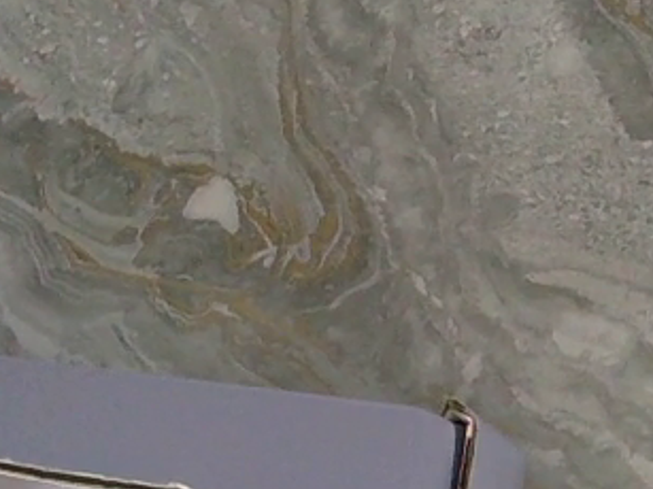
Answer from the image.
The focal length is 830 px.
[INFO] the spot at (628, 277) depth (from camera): 0.248 meters
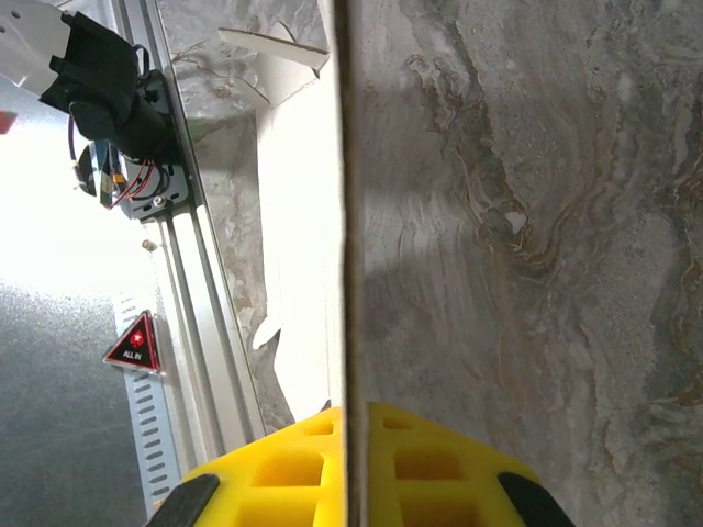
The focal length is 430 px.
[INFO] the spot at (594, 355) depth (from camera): 0.364 meters
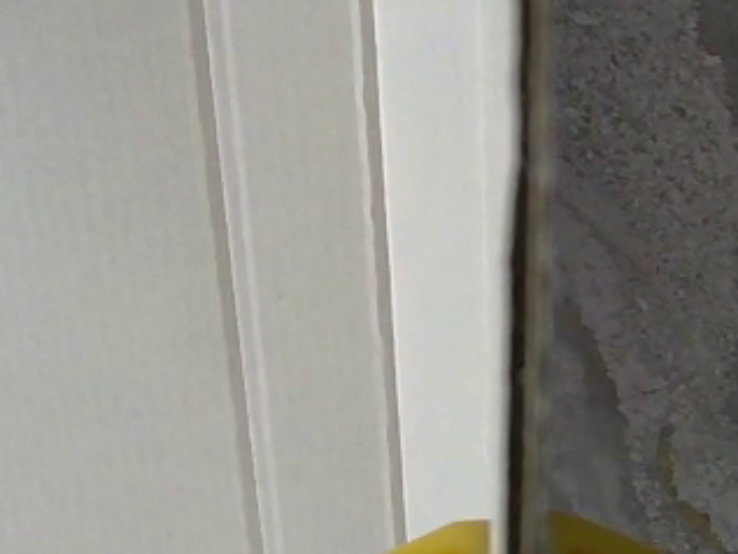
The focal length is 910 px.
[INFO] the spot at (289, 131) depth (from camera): 0.203 meters
